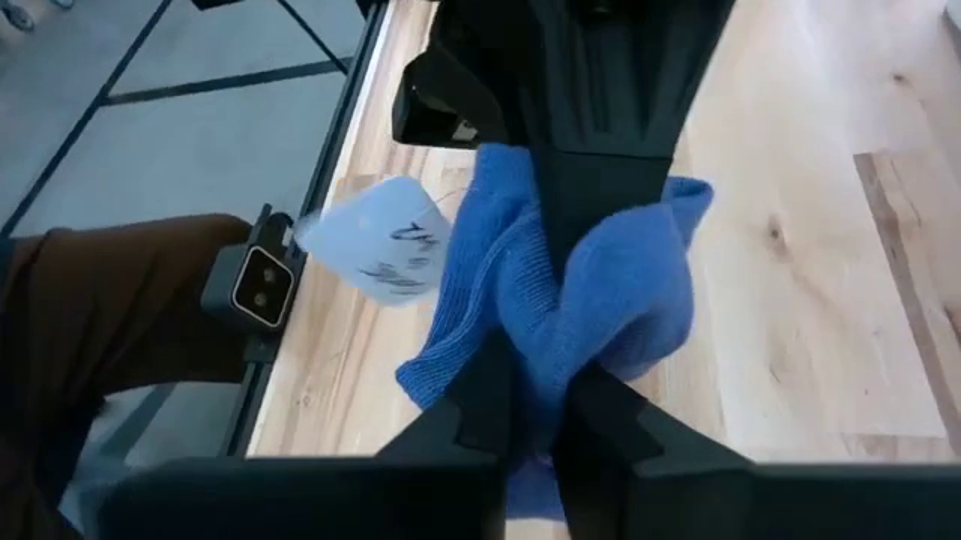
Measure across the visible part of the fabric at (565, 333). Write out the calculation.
Actual size ≈ 5.1 cm
Edge pixels: (441, 288), (652, 365)
Size in the image = √((652 − 441)² + (365 − 288)²) = 225 px
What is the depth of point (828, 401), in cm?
23.3
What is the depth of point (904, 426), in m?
0.220
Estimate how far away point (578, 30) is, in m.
0.093
